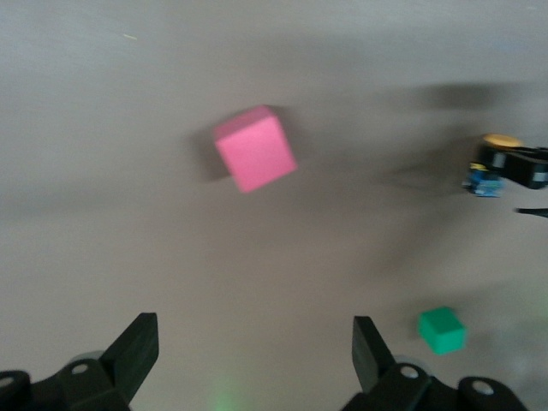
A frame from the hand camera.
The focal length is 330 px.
Which appears later when sweeping across the photo from left to right, the red cube at <255, 148> or the button at <503, 140>?
Answer: the button
If the right half of the photo were blacked out, could you still see the button at <503, 140>?
Answer: no
